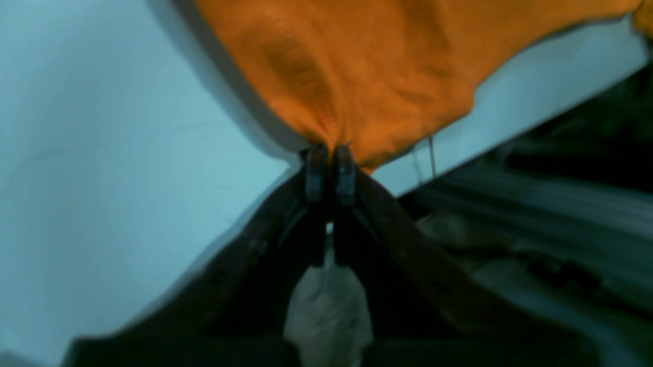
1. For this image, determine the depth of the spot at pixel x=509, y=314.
It's about 5.0 cm away.
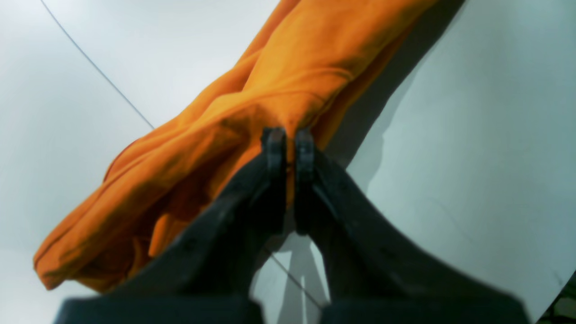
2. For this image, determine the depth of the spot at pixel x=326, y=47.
It's about 14.6 cm away.
